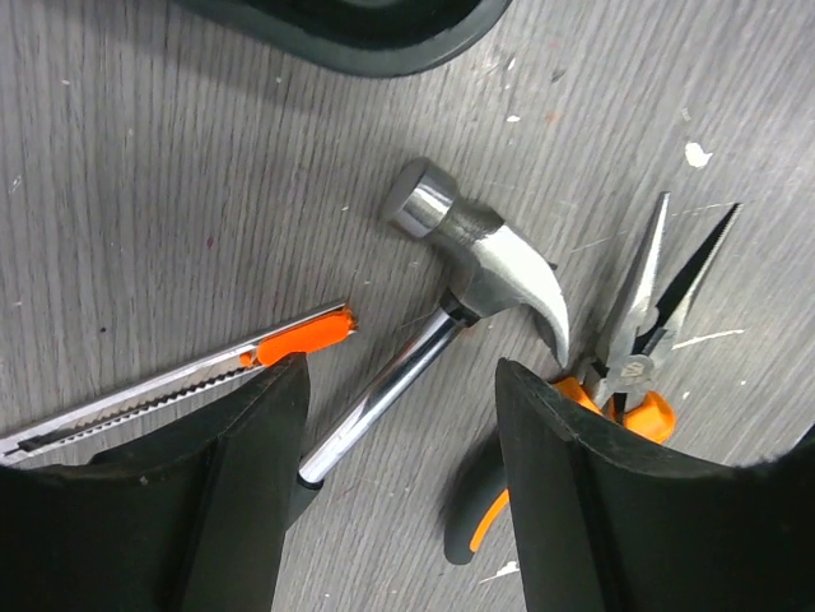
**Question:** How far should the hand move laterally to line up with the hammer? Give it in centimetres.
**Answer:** right 2.7

